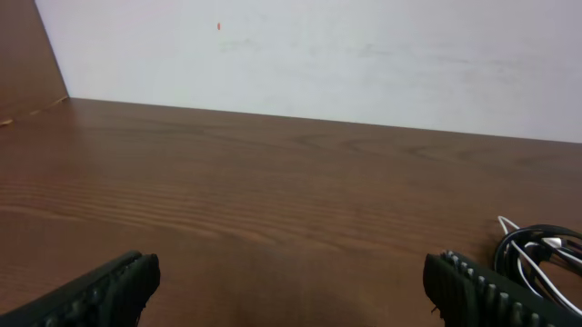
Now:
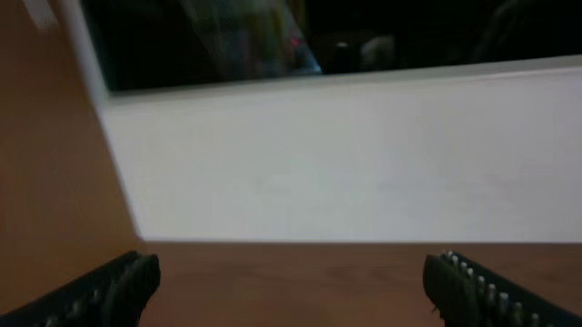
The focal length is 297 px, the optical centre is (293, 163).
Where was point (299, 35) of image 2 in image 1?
out of view
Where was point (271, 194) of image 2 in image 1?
[237, 49]
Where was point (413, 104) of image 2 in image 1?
out of view
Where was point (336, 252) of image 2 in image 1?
[305, 125]
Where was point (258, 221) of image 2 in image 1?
[219, 83]
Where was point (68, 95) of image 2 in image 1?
out of view
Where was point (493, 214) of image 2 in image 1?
[481, 100]
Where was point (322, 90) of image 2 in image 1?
out of view
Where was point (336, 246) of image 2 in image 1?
[305, 121]
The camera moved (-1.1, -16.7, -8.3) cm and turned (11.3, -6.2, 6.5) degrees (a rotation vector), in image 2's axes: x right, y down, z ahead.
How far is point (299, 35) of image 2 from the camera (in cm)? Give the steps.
Match in image 1: out of view, so can't triangulate
Depth ≈ 60.4 cm
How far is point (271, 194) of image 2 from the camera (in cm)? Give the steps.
Match in image 1: (237, 49)
Lens distortion: small
Corrected for the turn = (237, 49) rotated by (-11.3, 6.2, -6.5) degrees = (263, 118)
Parallax in y = 118 - 194 = -76 px
Pixels from centre = 118 - 163 = -45 px
Depth = (focal length * move down - pixels from centre * move ahead) / parallax = (297 * (-16.7) - (-45) * (-8.3)) / (-76) = (-4959.9 - 373.5) / (-76) = -5333.4 / (-76) = 70.2 cm
